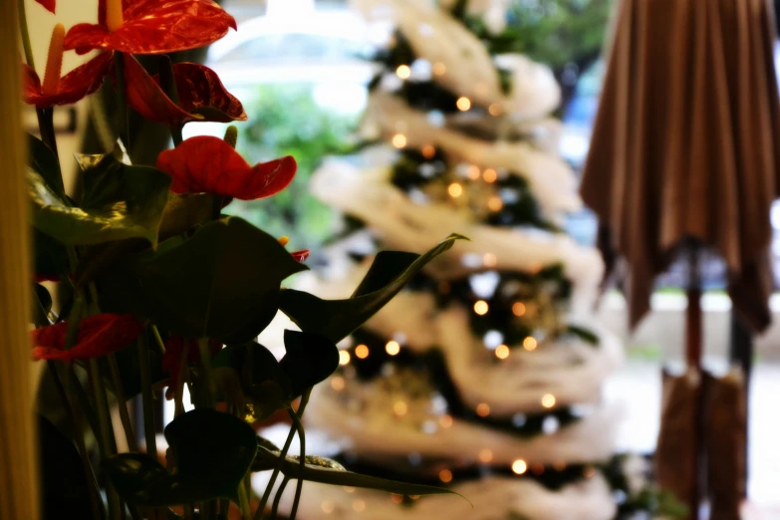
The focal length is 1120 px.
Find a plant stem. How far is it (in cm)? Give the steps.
Pixel: (147, 395)
Edge pixels: (142, 333), (154, 459)
Size in the image = sqrt((154 - 142)^2 + (459 - 333)^2) = 127 px
Real size ≈ 9.7 cm
Distance = focal length * real size / size in the image = 1120 * 9.7 / 127 = 85.5 cm
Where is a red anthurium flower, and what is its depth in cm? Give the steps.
Pixel: (223, 170)
Edge pixels: (157, 160), (291, 180)
Size in the image = sqrt((291 - 157)^2 + (180 - 160)^2) = 135 px
Real size ≈ 9.4 cm
Distance = focal length * real size / size in the image = 1120 * 9.4 / 135 = 78.0 cm
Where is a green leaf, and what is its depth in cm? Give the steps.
Pixel: (205, 283)
Edge pixels: (102, 295), (305, 267)
Size in the image = sqrt((305 - 102)^2 + (295 - 267)^2) = 205 px
Real size ≈ 13.8 cm
Distance = focal length * real size / size in the image = 1120 * 13.8 / 205 = 75.4 cm
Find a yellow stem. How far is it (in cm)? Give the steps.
Pixel: (54, 61)
Edge pixels: (49, 95), (60, 24)
Size in the image = sqrt((60 - 49)^2 + (95 - 24)^2) = 72 px
Real size ≈ 5.4 cm
Distance = focal length * real size / size in the image = 1120 * 5.4 / 72 = 84.0 cm
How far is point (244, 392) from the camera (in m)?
0.856
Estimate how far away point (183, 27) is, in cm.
83.9
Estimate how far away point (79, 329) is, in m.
0.811
